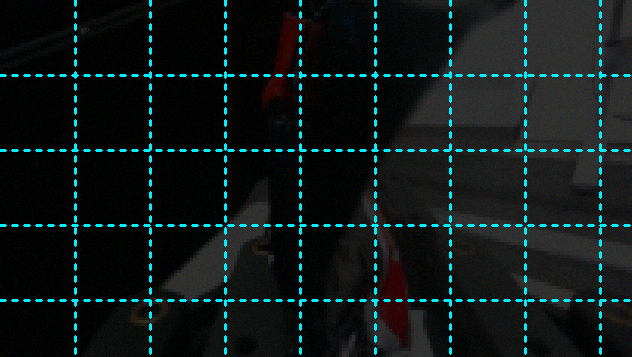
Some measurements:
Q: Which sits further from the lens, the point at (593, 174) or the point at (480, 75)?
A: The point at (480, 75)
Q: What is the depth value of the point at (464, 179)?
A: 1.375 metres
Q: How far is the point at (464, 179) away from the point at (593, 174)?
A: 0.424 metres
